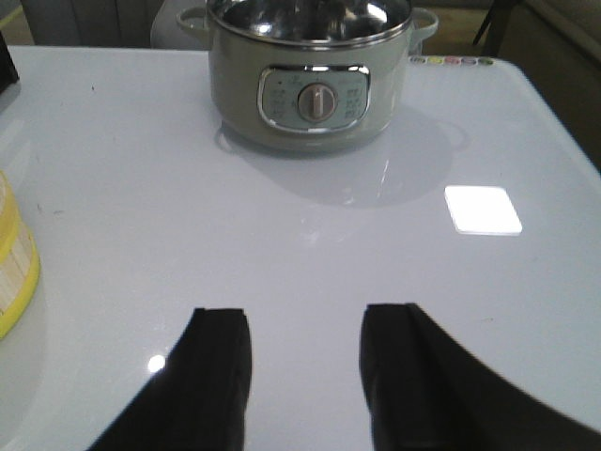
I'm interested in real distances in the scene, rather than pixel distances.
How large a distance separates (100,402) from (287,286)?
166 mm

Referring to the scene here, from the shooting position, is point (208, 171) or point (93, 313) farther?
point (208, 171)

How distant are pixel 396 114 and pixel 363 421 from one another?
1.455 feet

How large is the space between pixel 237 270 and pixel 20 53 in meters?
0.589

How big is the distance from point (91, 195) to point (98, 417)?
251mm

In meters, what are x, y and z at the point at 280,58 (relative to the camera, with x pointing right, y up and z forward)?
(-0.017, 0.157, 0.469)

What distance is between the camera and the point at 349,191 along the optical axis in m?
0.515

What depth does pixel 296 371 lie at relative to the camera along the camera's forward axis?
34.4cm

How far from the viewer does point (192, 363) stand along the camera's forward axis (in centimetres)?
9.1

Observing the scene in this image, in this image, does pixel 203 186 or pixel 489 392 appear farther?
pixel 203 186

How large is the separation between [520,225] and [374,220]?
154 millimetres

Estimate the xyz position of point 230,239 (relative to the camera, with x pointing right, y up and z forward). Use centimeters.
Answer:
(-6.6, -2.4, 45.4)

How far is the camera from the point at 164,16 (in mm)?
802

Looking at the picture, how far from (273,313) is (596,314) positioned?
0.279 meters

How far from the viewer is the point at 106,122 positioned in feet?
1.992

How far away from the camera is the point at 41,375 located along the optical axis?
1.134ft

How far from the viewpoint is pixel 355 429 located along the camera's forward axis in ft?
1.042

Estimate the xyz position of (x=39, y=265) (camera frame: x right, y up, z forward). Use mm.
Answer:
(-234, -46, 423)

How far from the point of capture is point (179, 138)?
585 millimetres

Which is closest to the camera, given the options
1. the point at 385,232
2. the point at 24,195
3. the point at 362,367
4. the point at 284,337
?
the point at 362,367

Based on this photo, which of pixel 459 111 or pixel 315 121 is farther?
pixel 459 111

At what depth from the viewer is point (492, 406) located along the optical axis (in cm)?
7.4

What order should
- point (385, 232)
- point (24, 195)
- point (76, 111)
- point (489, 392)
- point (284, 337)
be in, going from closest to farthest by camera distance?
point (489, 392)
point (284, 337)
point (385, 232)
point (24, 195)
point (76, 111)
